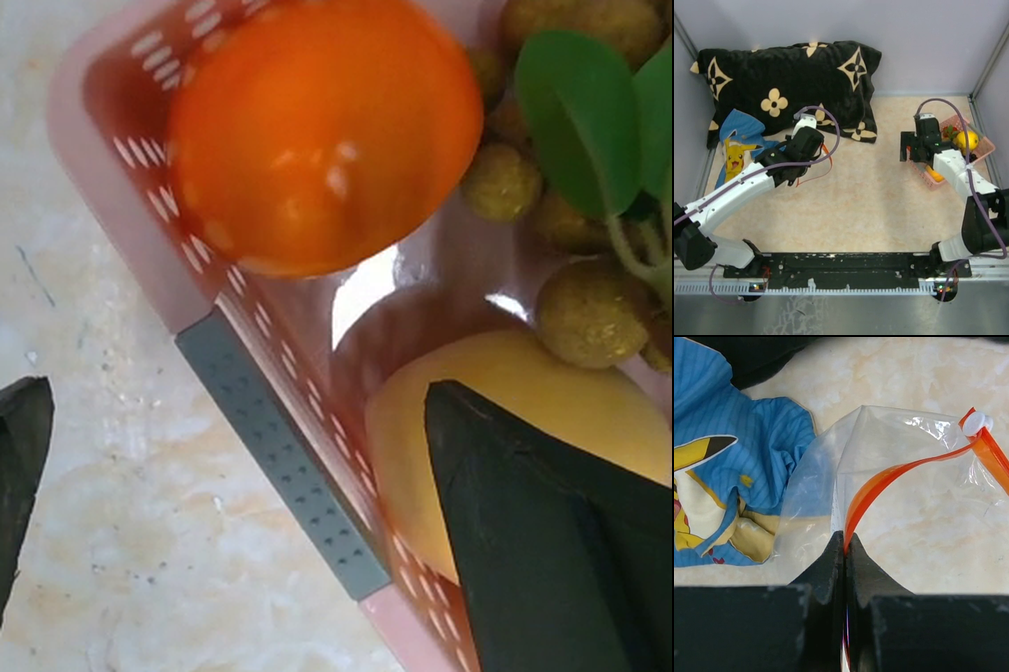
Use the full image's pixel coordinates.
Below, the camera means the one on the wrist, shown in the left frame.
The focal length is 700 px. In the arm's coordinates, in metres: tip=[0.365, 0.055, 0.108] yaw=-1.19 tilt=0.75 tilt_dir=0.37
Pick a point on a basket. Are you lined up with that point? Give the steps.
Basket: at (114, 84)
Spot straight below the gripper: (239, 373)
Error right in the picture ≈ -0.028 m
Error up in the picture ≈ 0.066 m
Picture right, in the arm's axes = (cos(yaw), sin(yaw)) = (cos(-1.19), sin(-1.19)) = (0.372, -0.928)
Picture up, in the arm's axes = (-sin(yaw), cos(yaw)) = (0.928, 0.372)
Move = error right × picture right + error up × picture up = -0.028 × (0.372, -0.928) + 0.066 × (0.928, 0.372) = (0.051, 0.051) m
New position = tip + move = (0.365, 0.055) + (0.051, 0.051) = (0.416, 0.106) m
Length of the move = √(0.051² + 0.051²) = 0.072 m
Lined up (within 0.02 m)? 0.072 ≥ 0.02, so no
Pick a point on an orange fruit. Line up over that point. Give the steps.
Orange fruit: at (324, 129)
Spot straight below the gripper: (239, 373)
Error right in the picture ≈ 0.019 m
Error up in the picture ≈ 0.055 m
Picture right, in the arm's axes = (cos(yaw), sin(yaw)) = (cos(-1.19), sin(-1.19)) = (0.372, -0.928)
Picture up, in the arm's axes = (-sin(yaw), cos(yaw)) = (0.928, 0.372)
Move = error right × picture right + error up × picture up = 0.019 × (0.372, -0.928) + 0.055 × (0.928, 0.372) = (0.058, 0.003) m
New position = tip + move = (0.365, 0.055) + (0.058, 0.003) = (0.423, 0.058) m
Length of the move = √(0.058² + 0.003²) = 0.058 m
Lined up before moving (within 0.02 m)? 0.058 ≥ 0.02, so no
